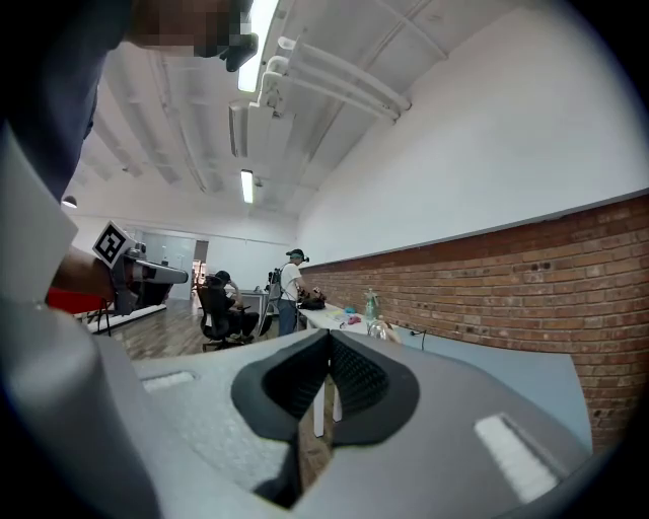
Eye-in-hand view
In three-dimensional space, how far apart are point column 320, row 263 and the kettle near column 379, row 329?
About 1.90 m.

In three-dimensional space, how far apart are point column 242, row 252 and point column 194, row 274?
About 1.68 m.

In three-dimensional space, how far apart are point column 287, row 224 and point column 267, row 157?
About 2.34 m.

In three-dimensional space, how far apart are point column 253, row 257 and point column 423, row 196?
About 3.76 m.

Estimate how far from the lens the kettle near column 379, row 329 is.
About 0.63 m.

